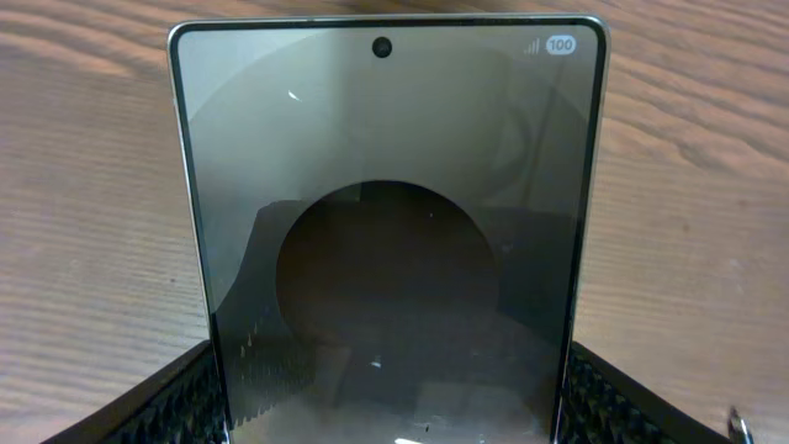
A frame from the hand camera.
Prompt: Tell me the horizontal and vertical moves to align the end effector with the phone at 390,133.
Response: 0 millimetres to the left; 54 millimetres up

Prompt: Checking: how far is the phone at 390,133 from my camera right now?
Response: 74 millimetres

